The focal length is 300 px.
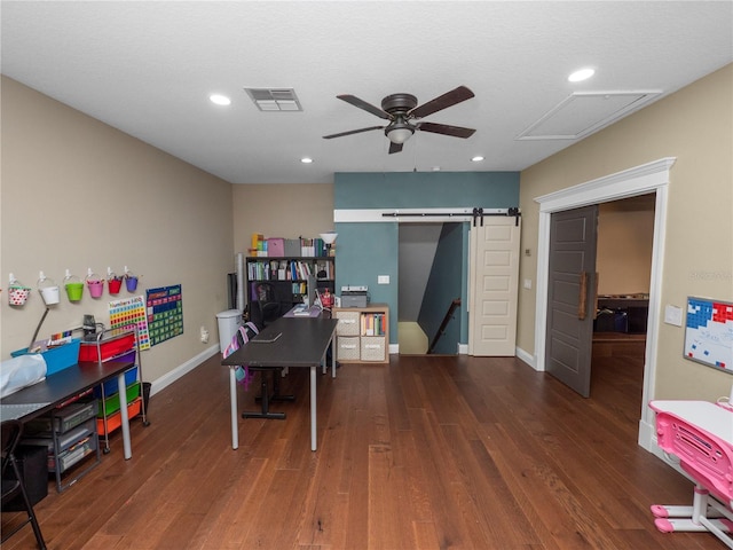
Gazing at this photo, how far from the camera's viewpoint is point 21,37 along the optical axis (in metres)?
1.64

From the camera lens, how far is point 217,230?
4.66 meters

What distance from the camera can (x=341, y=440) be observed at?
252 cm

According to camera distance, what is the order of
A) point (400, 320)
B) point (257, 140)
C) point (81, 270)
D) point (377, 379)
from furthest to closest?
point (400, 320) → point (377, 379) → point (257, 140) → point (81, 270)

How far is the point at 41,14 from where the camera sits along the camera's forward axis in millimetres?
1492

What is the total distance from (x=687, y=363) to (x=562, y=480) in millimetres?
1235

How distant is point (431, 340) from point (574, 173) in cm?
477

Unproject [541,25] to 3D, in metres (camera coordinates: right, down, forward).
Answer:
(0.92, -1.31, 1.57)

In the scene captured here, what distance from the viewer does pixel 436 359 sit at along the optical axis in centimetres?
450

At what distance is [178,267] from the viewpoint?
377 centimetres

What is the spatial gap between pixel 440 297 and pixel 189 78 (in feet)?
17.8

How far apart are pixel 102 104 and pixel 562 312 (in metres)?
4.99

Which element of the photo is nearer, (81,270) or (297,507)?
(297,507)

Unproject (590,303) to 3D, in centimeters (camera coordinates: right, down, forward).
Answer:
(237, 30, 317)

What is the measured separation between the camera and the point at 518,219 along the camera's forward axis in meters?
4.40

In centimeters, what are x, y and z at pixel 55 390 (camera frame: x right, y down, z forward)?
(-192, 71, 185)

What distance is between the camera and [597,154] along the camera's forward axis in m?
2.96

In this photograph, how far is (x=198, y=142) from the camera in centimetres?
319

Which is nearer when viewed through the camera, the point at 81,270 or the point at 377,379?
the point at 81,270

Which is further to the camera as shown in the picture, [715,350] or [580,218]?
[580,218]

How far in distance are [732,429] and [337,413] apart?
265cm

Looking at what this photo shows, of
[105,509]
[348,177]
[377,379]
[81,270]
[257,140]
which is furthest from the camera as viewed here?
[348,177]

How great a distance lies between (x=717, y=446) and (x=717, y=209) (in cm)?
149
